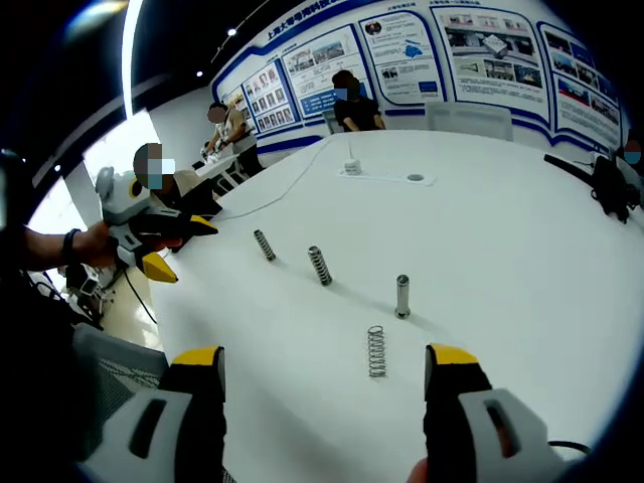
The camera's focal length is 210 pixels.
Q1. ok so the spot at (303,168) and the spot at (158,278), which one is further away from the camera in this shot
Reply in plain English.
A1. Checking the spot at (303,168) against the spot at (158,278), the farther from the camera turns out to be the spot at (303,168).

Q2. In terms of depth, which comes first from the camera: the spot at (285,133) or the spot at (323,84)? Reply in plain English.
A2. Of the spot at (285,133) and the spot at (323,84), the shallower in depth is the spot at (323,84).

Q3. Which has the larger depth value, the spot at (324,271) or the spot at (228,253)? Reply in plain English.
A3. Between the spot at (324,271) and the spot at (228,253), the object deeper in the scene is the spot at (228,253).

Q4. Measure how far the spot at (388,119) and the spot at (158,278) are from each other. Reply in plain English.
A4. In the real scene, the spot at (388,119) and the spot at (158,278) are separated by 94.0 inches, point to point.

